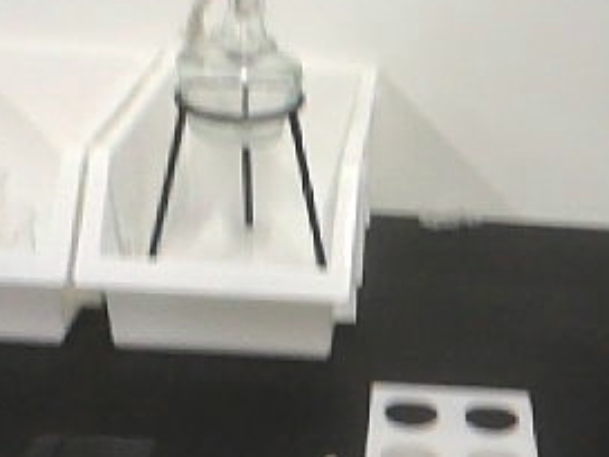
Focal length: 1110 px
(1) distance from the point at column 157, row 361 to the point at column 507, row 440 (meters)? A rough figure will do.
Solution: Roughly 0.28 meters in a straight line.
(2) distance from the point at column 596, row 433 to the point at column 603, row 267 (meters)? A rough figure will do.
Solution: Roughly 0.20 meters in a straight line.
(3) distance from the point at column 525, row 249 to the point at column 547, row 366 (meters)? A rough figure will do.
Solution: Roughly 0.15 meters in a straight line.
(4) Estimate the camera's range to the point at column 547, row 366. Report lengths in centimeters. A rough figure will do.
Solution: I'd say 67 centimeters.
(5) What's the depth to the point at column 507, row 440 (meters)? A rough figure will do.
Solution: It's about 0.45 meters away.
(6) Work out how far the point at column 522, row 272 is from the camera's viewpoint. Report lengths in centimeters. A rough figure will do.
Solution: Looks like 78 centimeters.
